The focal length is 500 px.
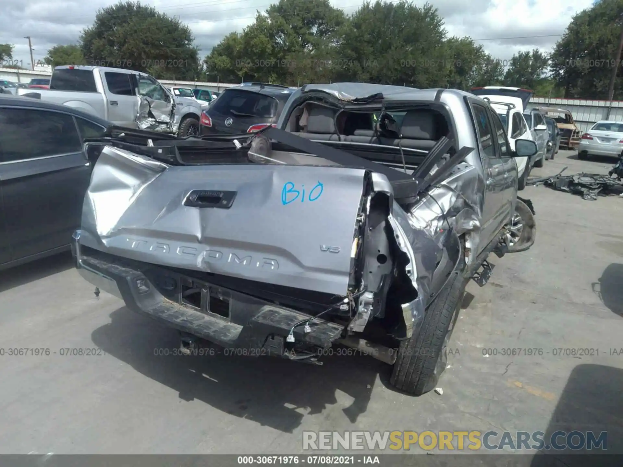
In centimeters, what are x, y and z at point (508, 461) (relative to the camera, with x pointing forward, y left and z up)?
(289, -114, -132)

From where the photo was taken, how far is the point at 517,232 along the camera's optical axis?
6.99 m

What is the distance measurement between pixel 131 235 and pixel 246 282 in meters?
0.84

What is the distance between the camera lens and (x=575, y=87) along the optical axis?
142 ft

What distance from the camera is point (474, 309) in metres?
4.97

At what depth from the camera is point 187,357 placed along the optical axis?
376 centimetres

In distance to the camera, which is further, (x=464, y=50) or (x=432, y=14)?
(x=464, y=50)

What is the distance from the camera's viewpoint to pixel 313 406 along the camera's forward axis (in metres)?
3.28

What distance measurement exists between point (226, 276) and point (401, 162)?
2016mm

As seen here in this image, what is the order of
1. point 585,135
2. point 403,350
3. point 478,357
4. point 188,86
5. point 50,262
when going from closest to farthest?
point 403,350, point 478,357, point 50,262, point 585,135, point 188,86

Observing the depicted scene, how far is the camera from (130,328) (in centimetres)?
415

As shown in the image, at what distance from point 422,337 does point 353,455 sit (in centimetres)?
85

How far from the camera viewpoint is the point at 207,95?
25.7m

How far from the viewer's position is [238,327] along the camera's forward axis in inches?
111

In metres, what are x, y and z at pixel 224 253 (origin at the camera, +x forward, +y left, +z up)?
(2.71, 0.47, -0.11)

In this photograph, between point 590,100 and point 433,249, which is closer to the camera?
point 433,249

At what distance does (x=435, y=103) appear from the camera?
4.04m

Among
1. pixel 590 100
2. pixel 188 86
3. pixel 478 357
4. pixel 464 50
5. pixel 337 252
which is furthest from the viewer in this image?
pixel 464 50

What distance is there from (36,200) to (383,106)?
3.31m

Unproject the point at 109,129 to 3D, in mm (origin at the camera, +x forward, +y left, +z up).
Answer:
(3787, 1538, 788)

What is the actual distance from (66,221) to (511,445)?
4383mm

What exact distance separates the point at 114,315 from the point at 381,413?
2.51 meters

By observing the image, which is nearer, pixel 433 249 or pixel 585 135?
pixel 433 249
